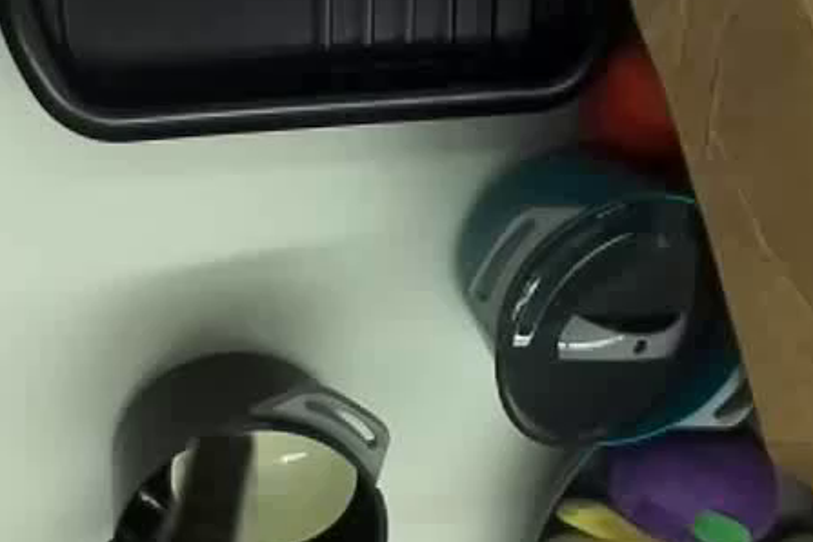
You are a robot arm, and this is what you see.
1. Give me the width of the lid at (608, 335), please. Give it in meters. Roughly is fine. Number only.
0.09
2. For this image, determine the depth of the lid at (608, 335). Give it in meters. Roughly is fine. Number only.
0.51
